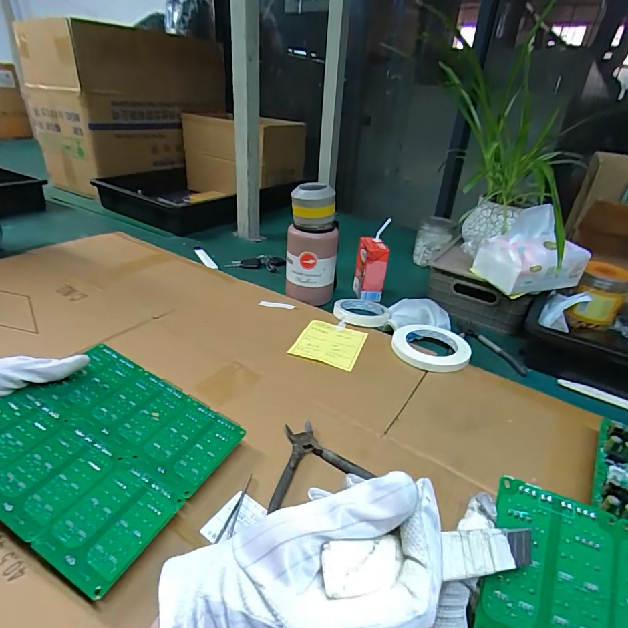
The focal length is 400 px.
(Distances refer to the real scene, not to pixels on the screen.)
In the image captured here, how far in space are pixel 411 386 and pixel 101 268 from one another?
600 millimetres

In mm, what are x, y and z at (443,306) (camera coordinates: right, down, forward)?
(238, -14, 730)

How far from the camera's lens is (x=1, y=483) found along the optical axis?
12.69 inches

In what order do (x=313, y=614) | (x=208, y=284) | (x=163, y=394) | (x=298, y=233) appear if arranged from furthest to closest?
(x=208, y=284), (x=298, y=233), (x=163, y=394), (x=313, y=614)

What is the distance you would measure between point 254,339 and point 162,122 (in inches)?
32.98

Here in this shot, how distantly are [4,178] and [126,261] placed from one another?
52.1 cm

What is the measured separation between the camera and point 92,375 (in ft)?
1.39

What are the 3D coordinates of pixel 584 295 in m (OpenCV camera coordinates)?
(0.436, -0.030, 0.640)

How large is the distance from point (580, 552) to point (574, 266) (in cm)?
51.1

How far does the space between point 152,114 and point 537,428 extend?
1180 mm

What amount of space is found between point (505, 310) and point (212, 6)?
1.06 meters

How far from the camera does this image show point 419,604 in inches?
6.51

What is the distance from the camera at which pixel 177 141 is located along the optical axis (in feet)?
3.77

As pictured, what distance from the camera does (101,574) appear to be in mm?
286

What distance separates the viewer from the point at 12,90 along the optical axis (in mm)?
1673

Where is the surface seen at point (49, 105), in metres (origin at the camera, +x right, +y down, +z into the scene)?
(-0.686, -0.540, 1.032)

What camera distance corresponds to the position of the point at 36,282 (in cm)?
67.1

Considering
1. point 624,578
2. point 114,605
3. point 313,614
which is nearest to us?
point 313,614

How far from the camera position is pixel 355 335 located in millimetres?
625

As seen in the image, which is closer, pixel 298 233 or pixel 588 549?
pixel 588 549

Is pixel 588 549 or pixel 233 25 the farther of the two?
pixel 233 25

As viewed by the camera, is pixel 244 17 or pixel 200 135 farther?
pixel 200 135

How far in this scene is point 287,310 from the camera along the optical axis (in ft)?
2.24
